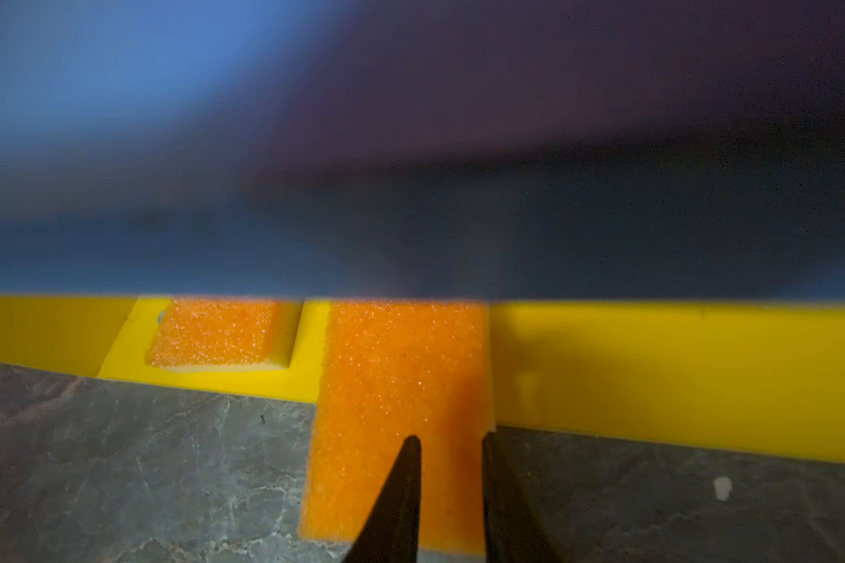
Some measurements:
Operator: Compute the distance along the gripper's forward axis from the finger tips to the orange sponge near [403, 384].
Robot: 3.0 cm
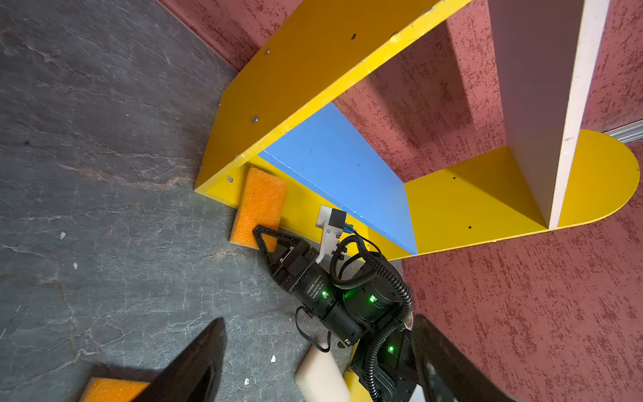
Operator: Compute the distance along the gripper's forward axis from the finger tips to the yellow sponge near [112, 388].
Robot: 4.8 cm
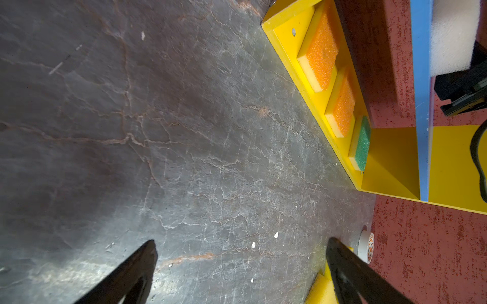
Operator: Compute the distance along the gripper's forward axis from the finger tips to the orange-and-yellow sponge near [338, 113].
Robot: 24.4 cm
